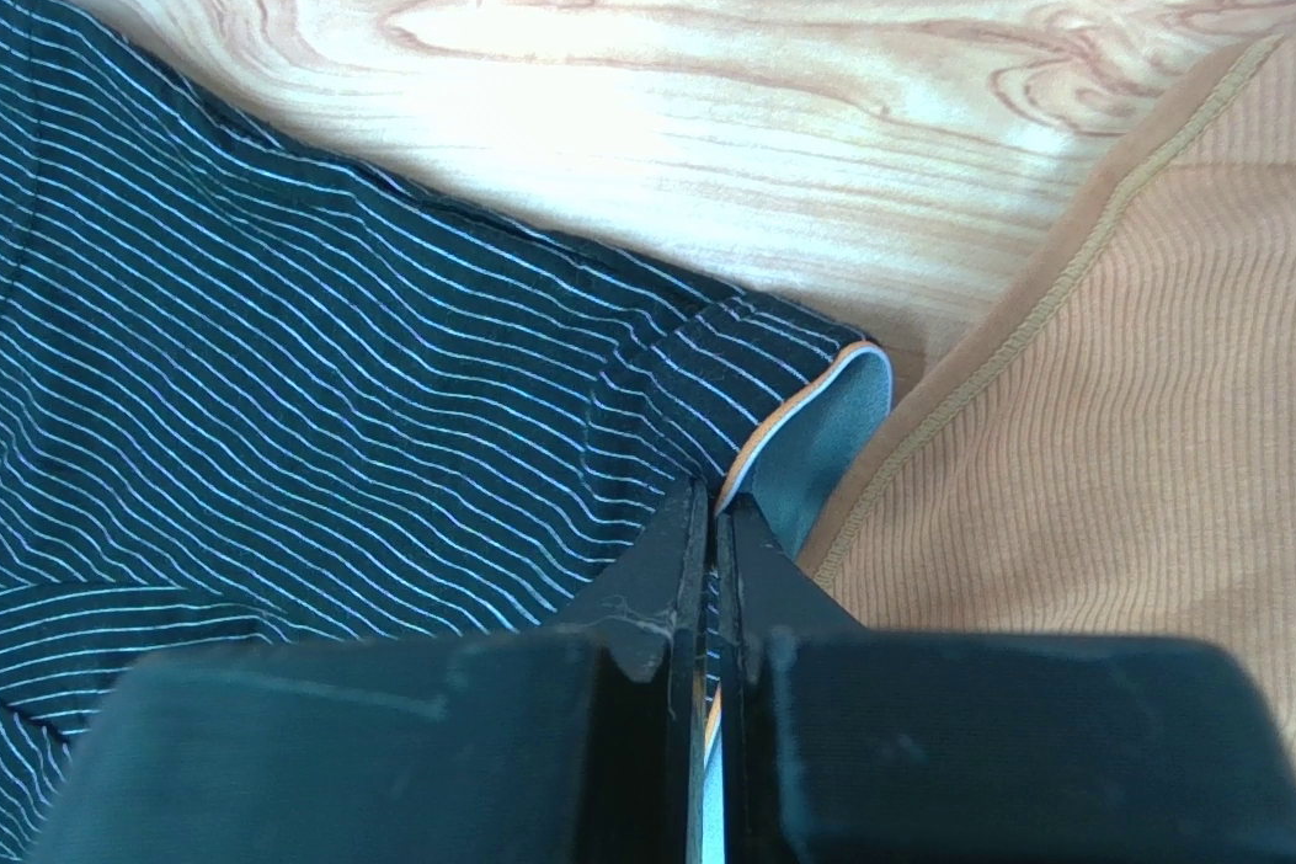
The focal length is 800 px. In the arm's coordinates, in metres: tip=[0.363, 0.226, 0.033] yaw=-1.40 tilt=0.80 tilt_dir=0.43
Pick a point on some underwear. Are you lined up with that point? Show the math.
Underwear: pixel (335, 400)
Going straight down, the gripper lands at: (734, 496)
Gap right in the image ≈ -0.096 m
Gap up in the image ≈ 0.019 m
Image right, in the arm's axes = (cos(yaw), sin(yaw)) = (cos(-1.40), sin(-1.40)) = (0.170, -0.985)
Image up, in the arm's axes = (-sin(yaw), cos(yaw)) = (0.985, 0.170)
Move = gap right × image right + gap up × image up = -0.096 × (0.170, -0.985) + 0.019 × (0.985, 0.170) = (0.002, 0.098) m
Target = tip + move = (0.363, 0.226) + (0.002, 0.098) = (0.365, 0.324) m
Length of the move = √(0.002² + 0.098²) = 0.098 m
Lined up (within 0.02 m)? 0.098 ≥ 0.02, so no
